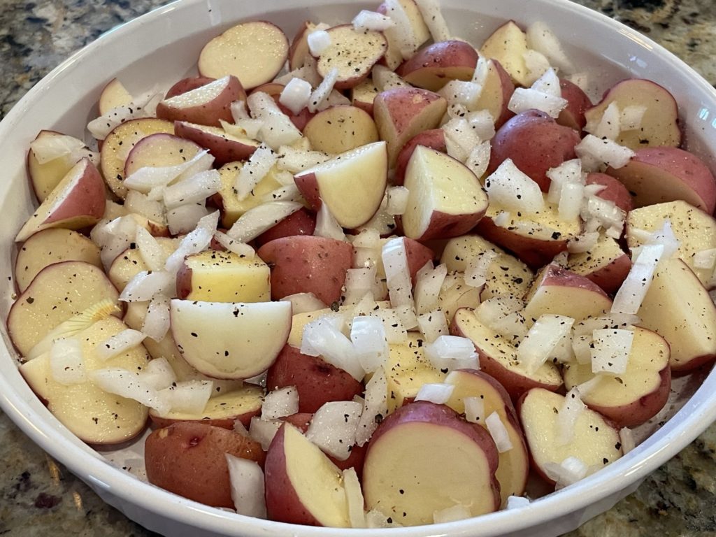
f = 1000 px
Query: Is the separation between the diced white onion at (246, 486) and the camera under 0.2 meters?
A) Yes B) No
Result: B
Query: Which one is more in the foreground, the surface at (289, 166) or the red potato at (419, 470)?
A) the red potato at (419, 470) B) the surface at (289, 166)
Result: A
Query: From the camera's point of view, is the onion piece at (373, 407) more than 0.23 meters away?
A) Yes B) No
Result: A
